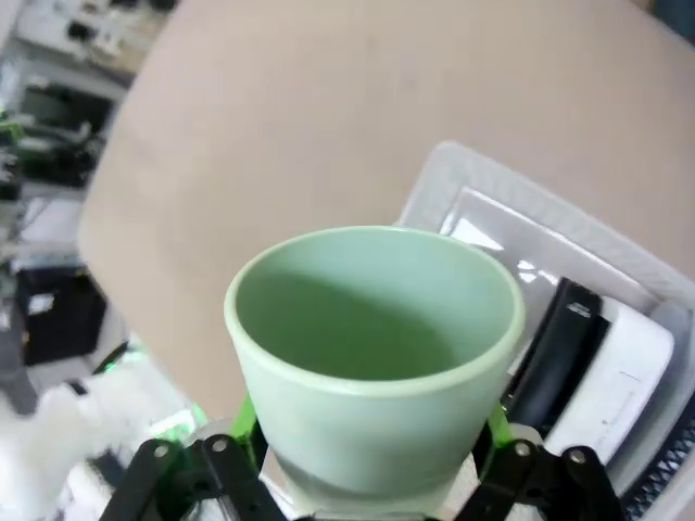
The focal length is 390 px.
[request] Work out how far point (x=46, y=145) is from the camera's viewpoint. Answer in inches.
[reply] Approximately 58.0 in.
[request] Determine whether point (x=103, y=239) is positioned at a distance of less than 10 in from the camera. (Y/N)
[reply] N.
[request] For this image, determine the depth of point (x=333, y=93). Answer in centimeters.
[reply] Approximately 33.7 cm.
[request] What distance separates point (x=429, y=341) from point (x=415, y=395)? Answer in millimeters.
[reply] Approximately 72 mm.
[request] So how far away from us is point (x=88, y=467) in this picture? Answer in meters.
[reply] Approximately 0.685 m.
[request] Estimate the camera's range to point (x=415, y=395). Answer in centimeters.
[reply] Approximately 7.1 cm.
